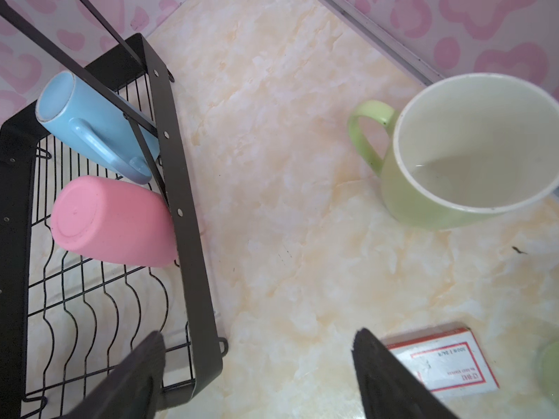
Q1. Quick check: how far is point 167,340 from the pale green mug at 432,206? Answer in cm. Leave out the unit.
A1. 26.9

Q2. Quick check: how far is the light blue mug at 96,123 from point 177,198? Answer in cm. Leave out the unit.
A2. 10.6

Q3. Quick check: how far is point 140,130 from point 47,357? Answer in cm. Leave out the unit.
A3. 30.2

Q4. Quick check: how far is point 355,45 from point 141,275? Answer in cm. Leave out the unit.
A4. 37.1

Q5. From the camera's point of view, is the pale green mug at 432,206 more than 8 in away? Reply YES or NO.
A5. NO.

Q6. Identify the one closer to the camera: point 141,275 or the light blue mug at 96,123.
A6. light blue mug at 96,123

